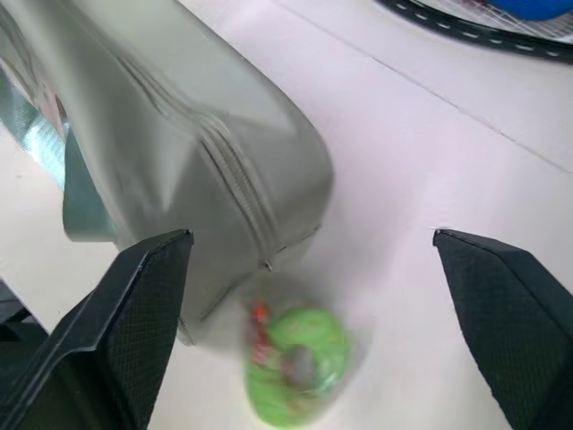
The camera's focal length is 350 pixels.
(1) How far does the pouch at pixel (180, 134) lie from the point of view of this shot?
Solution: about 12.8 cm
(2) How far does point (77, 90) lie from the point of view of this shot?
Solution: about 12.9 cm
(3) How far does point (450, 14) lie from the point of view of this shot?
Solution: about 38.5 cm
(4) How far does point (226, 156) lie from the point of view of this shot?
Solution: about 13.2 cm
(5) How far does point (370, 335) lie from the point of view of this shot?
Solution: about 21.8 cm
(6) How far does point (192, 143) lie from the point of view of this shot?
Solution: about 12.7 cm
